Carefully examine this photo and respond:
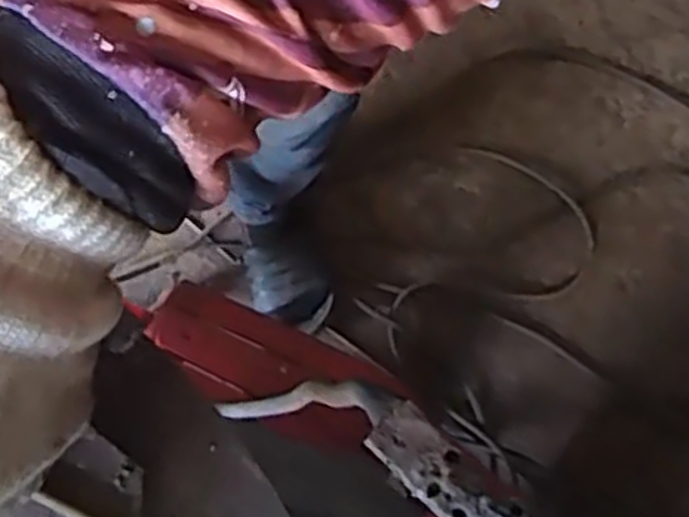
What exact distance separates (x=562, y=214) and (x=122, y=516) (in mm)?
1009

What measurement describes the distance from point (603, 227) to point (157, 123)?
42.50 inches

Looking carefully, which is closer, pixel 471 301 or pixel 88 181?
pixel 88 181

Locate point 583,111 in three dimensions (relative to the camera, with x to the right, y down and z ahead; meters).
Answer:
(0.326, -0.205, 1.267)

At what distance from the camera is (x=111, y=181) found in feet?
0.650

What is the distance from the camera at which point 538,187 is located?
122.4 centimetres

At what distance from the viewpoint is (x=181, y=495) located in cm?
29.9

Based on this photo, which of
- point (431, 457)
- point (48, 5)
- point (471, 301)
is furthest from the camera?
point (471, 301)

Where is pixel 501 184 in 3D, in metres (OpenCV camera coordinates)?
(0.210, -0.102, 1.238)

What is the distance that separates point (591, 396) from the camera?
1.185 m

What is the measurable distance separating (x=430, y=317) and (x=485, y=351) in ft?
0.261

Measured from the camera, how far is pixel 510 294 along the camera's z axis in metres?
1.175

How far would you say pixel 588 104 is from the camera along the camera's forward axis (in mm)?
1270

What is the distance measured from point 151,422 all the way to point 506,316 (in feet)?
2.960

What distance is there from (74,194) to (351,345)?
94.0cm

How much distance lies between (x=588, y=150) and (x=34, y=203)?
1133 millimetres

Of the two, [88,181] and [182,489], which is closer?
[88,181]

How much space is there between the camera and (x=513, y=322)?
1.171 metres

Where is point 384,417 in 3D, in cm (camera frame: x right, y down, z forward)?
(1.2, 5.1, 29.1)

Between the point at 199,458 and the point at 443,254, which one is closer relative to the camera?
the point at 199,458

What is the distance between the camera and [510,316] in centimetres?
116.8

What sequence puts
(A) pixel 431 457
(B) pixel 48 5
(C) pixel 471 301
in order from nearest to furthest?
(B) pixel 48 5 < (A) pixel 431 457 < (C) pixel 471 301

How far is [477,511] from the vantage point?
275 mm
